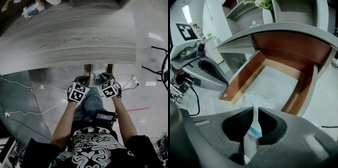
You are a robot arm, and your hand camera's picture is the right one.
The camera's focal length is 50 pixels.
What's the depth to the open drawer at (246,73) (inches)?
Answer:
Approximately 6.8 inches
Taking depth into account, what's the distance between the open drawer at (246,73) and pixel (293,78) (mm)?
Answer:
Approximately 152 millimetres
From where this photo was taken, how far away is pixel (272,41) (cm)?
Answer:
Approximately 10.5 centimetres
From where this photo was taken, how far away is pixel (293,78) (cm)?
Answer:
Approximately 12.1 centimetres
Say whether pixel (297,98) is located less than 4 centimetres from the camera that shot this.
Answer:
No
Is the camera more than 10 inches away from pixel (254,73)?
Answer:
No
